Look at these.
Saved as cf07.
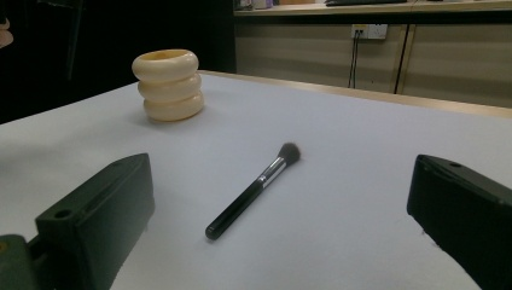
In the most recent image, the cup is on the left.
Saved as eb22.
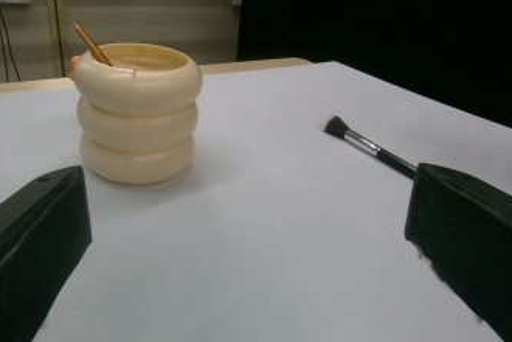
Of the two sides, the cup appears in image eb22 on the left.
